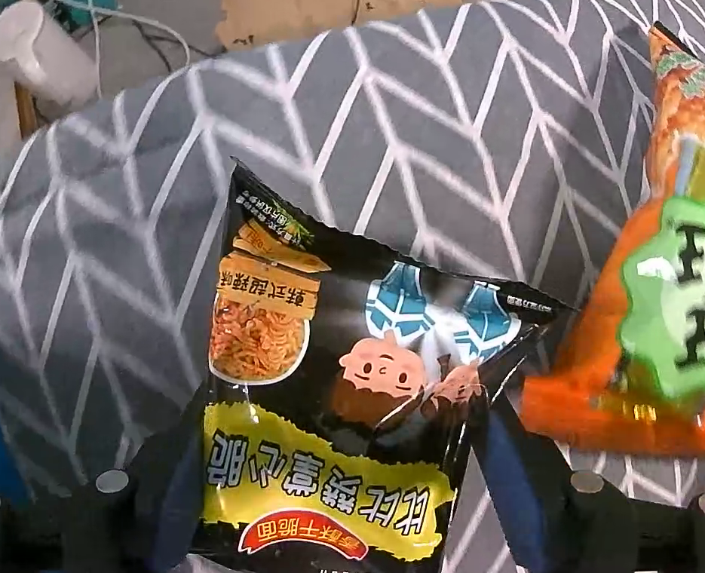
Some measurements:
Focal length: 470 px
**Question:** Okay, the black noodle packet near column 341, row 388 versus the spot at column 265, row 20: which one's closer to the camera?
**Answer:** black noodle packet near column 341, row 388

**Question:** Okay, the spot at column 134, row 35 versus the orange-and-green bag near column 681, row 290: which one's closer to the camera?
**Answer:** orange-and-green bag near column 681, row 290

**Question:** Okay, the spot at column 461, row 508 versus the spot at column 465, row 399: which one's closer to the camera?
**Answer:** spot at column 465, row 399

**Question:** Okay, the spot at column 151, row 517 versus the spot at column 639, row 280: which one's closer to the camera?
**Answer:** spot at column 151, row 517

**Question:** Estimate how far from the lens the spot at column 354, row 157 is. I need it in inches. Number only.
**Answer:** 5.4

